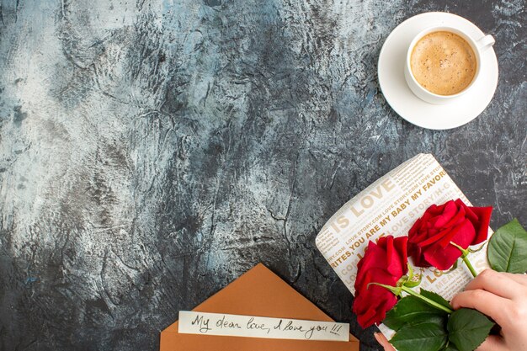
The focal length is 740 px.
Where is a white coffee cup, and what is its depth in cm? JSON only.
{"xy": [477, 52], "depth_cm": 82.8}
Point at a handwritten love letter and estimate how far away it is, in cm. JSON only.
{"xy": [261, 327], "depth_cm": 88.8}
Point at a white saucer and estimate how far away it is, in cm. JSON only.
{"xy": [414, 103], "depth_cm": 86.1}
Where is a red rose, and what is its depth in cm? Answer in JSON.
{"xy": [379, 272], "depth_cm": 71.8}
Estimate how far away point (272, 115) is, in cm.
90.0
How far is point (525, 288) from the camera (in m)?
0.675
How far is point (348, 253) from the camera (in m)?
0.770
